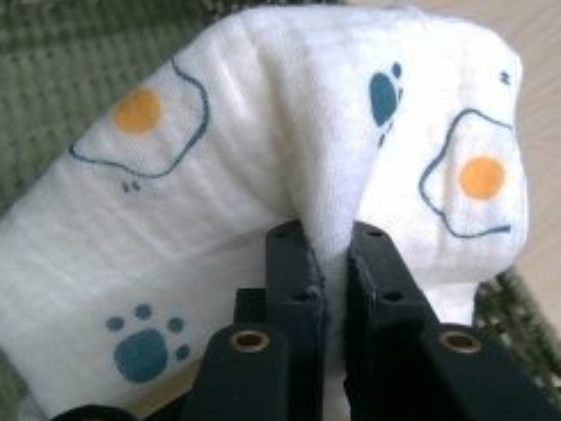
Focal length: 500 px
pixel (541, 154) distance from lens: 40.9 cm
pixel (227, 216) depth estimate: 11.9 cm
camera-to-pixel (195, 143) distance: 11.2 cm
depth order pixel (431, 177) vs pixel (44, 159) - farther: pixel (44, 159)
